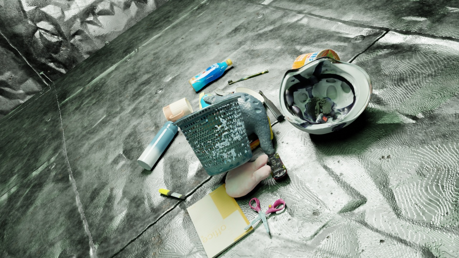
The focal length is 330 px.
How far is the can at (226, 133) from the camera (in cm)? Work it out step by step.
Edge pixels: (220, 119), (232, 141)
Real size across the line of sight ~ 9.0 cm
Size in pixels = sqrt((232 - 220)**2 + (141 - 119)**2) = 25 px
Depth = focal length * real size / size in pixels = 330 * 9.0 / 25 = 118.8 cm
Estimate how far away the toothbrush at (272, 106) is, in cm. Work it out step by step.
Edge pixels: (258, 91), (282, 121)
Real size across the line of sight ~ 13.9 cm
Size in pixels = sqrt((282 - 258)**2 + (121 - 91)**2) = 38 px
Depth = focal length * real size / size in pixels = 330 * 13.9 / 38 = 120.7 cm
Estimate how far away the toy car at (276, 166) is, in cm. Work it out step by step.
Edge pixels: (270, 155), (282, 177)
Real size across the line of sight ~ 7.4 cm
Size in pixels = sqrt((282 - 270)**2 + (177 - 155)**2) = 25 px
Depth = focal length * real size / size in pixels = 330 * 7.4 / 25 = 97.7 cm
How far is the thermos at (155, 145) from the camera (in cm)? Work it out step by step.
Edge pixels: (173, 123), (142, 167)
Real size across the line of sight ~ 21.4 cm
Size in pixels = sqrt((173 - 142)**2 + (167 - 123)**2) = 54 px
Depth = focal length * real size / size in pixels = 330 * 21.4 / 54 = 130.8 cm
